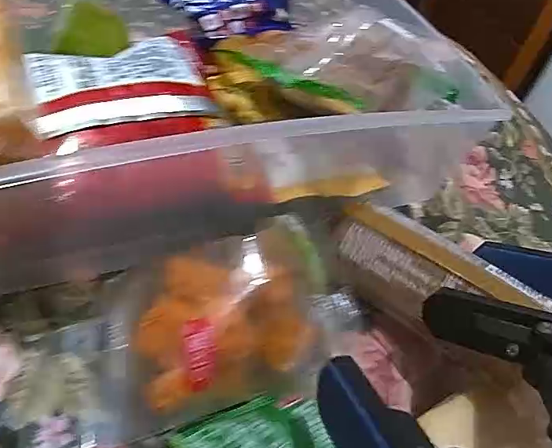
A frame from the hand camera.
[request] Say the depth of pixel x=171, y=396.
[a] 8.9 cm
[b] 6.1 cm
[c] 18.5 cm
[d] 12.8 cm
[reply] d
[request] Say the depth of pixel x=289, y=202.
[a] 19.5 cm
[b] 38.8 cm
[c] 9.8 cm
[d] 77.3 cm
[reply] a
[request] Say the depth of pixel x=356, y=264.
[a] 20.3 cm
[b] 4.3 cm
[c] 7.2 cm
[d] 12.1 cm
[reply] a
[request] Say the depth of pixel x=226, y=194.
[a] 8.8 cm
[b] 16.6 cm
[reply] b
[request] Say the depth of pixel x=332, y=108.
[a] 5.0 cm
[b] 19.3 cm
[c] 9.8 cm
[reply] b
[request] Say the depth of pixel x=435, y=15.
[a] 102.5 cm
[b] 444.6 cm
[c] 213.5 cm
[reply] c
